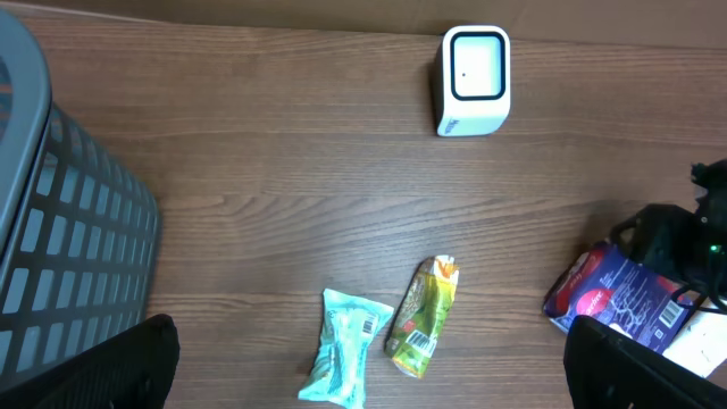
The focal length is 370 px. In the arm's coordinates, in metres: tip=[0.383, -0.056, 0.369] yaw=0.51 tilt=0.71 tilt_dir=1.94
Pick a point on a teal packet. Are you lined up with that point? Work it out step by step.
Teal packet: at (357, 316)
Spot straight below the gripper: (330, 305)
Offset right in the picture ≈ 0.032 m
Offset up in the picture ≈ -0.012 m
Picture right, in the arm's axes = (cos(yaw), sin(yaw)) = (cos(0.51), sin(0.51)) = (0.873, 0.488)
Picture up, in the arm's axes = (-sin(yaw), cos(yaw)) = (-0.488, 0.873)
Move = offset right * picture right + offset up * picture up = 0.032 * (0.873, 0.488) + (-0.012) * (-0.488, 0.873) = (0.034, 0.005) m
Goal = tip + move = (0.383, -0.056) + (0.034, 0.005) = (0.417, -0.051) m
Distance to move = sqrt(0.034^2 + 0.005^2) = 0.034 m
Lined up (within 0.02 m)? 0.034 >= 0.02, so no
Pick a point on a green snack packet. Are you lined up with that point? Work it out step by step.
Green snack packet: at (429, 294)
Spot straight below the gripper: (330, 305)
Offset right in the picture ≈ 0.115 m
Offset up in the picture ≈ 0.013 m
Picture right, in the arm's axes = (cos(yaw), sin(yaw)) = (cos(0.51), sin(0.51)) = (0.873, 0.488)
Picture up, in the arm's axes = (-sin(yaw), cos(yaw)) = (-0.488, 0.873)
Move = offset right * picture right + offset up * picture up = 0.115 * (0.873, 0.488) + 0.013 * (-0.488, 0.873) = (0.094, 0.067) m
Goal = tip + move = (0.383, -0.056) + (0.094, 0.067) = (0.477, 0.011) m
Distance to move = sqrt(0.094^2 + 0.067^2) = 0.115 m
Lined up (within 0.02 m)? 0.115 >= 0.02, so no
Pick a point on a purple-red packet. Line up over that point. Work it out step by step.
Purple-red packet: at (609, 289)
Spot straight below the gripper: (330, 305)
Offset right in the picture ≈ 0.321 m
Offset up in the picture ≈ 0.019 m
Picture right, in the arm's axes = (cos(yaw), sin(yaw)) = (cos(0.51), sin(0.51)) = (0.873, 0.488)
Picture up, in the arm's axes = (-sin(yaw), cos(yaw)) = (-0.488, 0.873)
Move = offset right * picture right + offset up * picture up = 0.321 * (0.873, 0.488) + 0.019 * (-0.488, 0.873) = (0.271, 0.173) m
Goal = tip + move = (0.383, -0.056) + (0.271, 0.173) = (0.654, 0.117) m
Distance to move = sqrt(0.271^2 + 0.173^2) = 0.322 m
Lined up already (within 0.02 m)? 0.322 >= 0.02, so no
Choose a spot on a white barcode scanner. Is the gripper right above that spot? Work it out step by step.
White barcode scanner: at (470, 73)
Spot straight below the gripper: (330, 305)
Offset right in the picture ≈ 0.168 m
Offset up in the picture ≈ 0.285 m
Picture right, in the arm's axes = (cos(yaw), sin(yaw)) = (cos(0.51), sin(0.51)) = (0.873, 0.488)
Picture up, in the arm's axes = (-sin(yaw), cos(yaw)) = (-0.488, 0.873)
Move = offset right * picture right + offset up * picture up = 0.168 * (0.873, 0.488) + 0.285 * (-0.488, 0.873) = (0.008, 0.331) m
Goal = tip + move = (0.383, -0.056) + (0.008, 0.331) = (0.391, 0.275) m
Distance to move = sqrt(0.008^2 + 0.331^2) = 0.331 m
Lined up (within 0.02 m)? 0.331 >= 0.02, so no
